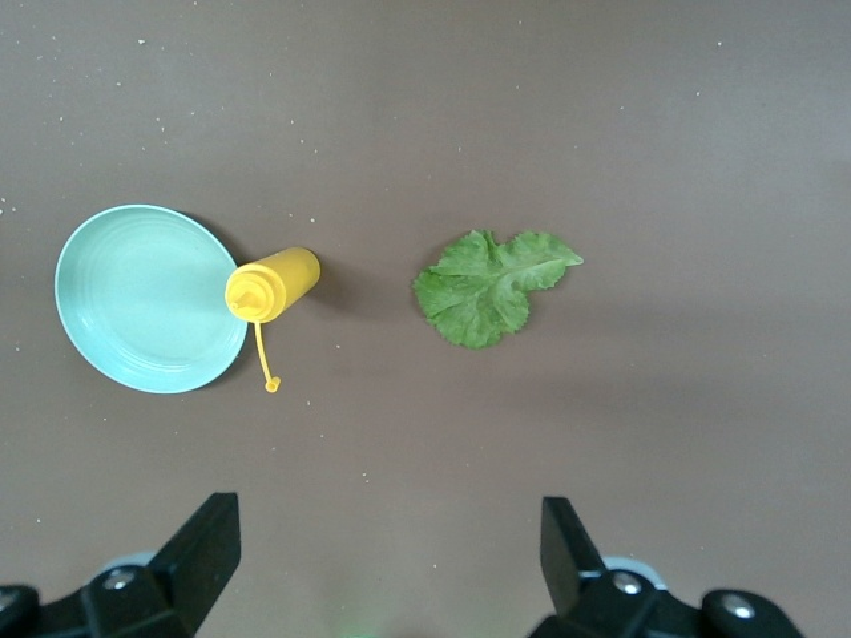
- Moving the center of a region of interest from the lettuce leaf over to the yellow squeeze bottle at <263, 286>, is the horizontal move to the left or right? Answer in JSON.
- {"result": "left"}
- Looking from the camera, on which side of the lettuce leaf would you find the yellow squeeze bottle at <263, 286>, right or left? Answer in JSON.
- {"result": "left"}
